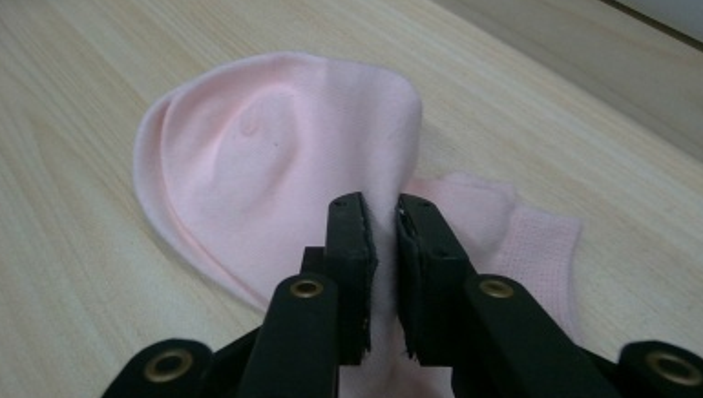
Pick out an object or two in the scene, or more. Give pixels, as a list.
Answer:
- pink sock [271,167]

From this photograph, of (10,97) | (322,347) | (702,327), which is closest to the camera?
(322,347)

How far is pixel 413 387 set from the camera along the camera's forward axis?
0.09m

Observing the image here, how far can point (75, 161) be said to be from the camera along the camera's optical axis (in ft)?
0.51

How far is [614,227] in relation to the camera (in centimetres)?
12.6

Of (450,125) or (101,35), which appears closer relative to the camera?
(450,125)

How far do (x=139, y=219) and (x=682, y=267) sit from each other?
0.18 meters

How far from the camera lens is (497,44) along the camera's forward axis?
0.16m

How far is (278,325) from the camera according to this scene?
59 millimetres

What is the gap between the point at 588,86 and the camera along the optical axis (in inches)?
5.78

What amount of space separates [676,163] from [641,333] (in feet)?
0.19

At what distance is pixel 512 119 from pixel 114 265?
0.15 meters

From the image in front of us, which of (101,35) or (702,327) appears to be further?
(101,35)

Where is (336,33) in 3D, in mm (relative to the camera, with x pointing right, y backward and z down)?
(-6, -168, -70)

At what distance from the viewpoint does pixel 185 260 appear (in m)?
0.13

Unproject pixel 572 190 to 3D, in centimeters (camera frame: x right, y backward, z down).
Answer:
(7.3, -13.2, -0.3)

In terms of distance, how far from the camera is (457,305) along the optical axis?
0.07 meters

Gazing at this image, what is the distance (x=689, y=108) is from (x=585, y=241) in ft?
0.21
